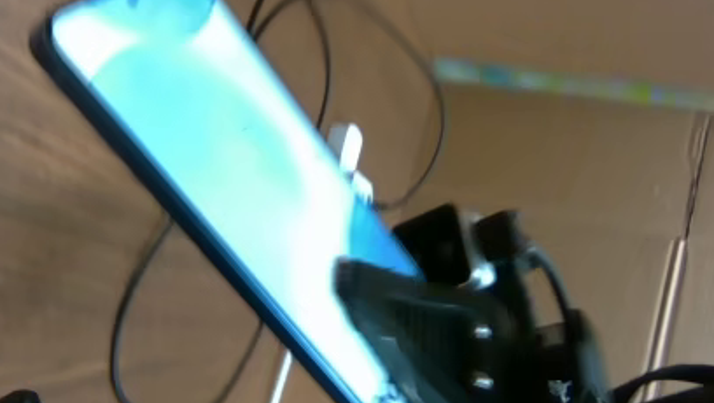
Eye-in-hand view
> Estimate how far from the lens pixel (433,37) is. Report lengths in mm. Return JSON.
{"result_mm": 965}
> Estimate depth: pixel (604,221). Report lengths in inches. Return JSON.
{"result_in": 38.2}
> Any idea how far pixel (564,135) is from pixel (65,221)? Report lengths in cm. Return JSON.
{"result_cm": 88.1}
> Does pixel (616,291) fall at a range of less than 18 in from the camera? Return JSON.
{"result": false}
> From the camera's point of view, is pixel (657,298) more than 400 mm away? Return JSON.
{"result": true}
